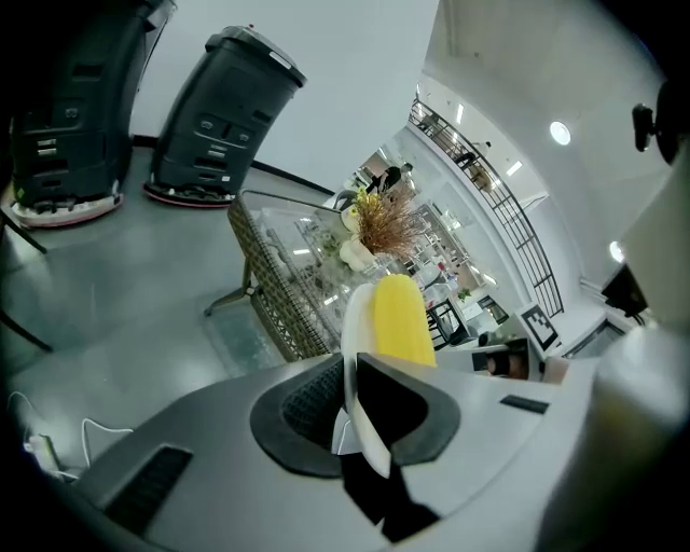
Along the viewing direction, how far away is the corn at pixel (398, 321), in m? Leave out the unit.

0.13

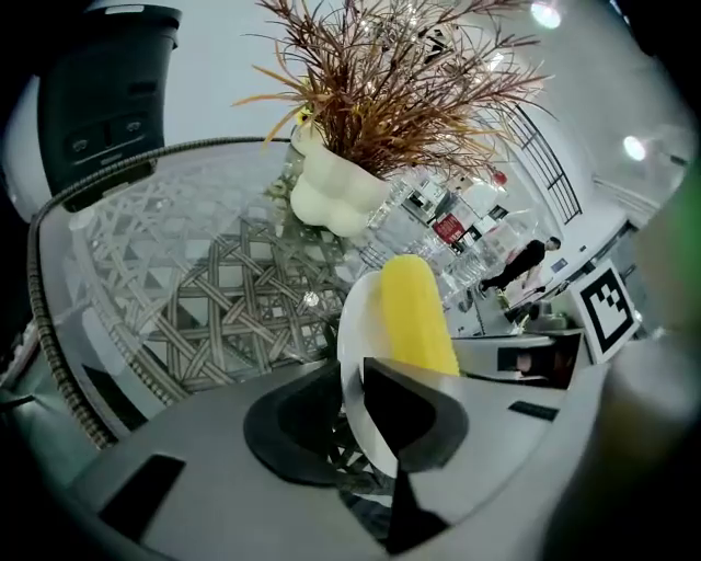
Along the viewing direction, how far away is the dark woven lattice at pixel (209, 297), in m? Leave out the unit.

0.09

